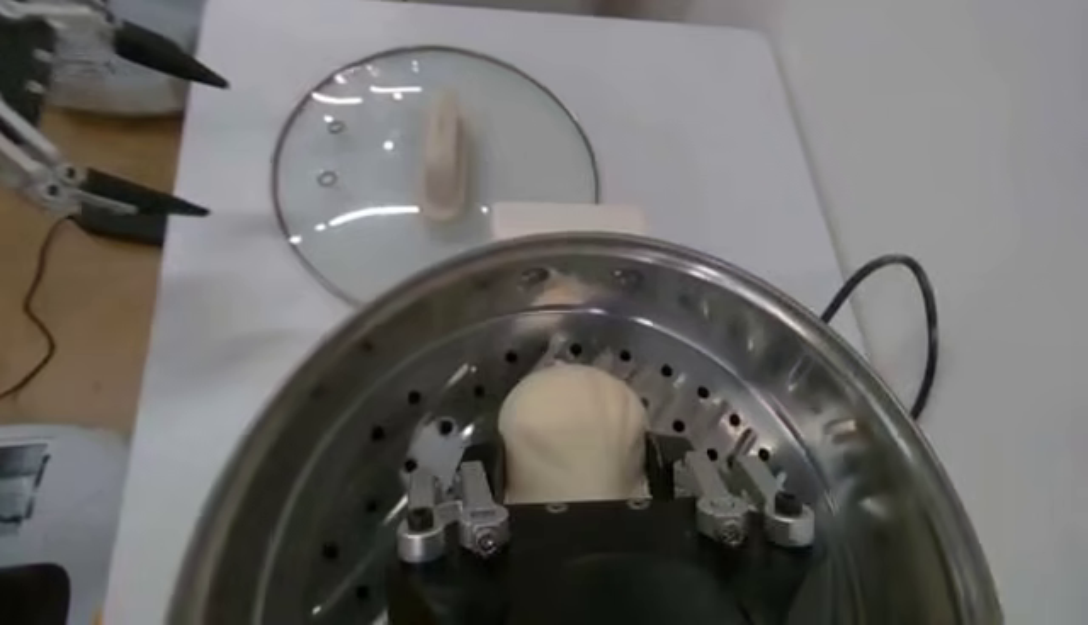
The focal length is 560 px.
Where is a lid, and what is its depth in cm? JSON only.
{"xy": [361, 233], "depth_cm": 45.6}
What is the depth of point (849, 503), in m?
0.262
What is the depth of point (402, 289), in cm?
22.9
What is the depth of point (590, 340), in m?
0.305
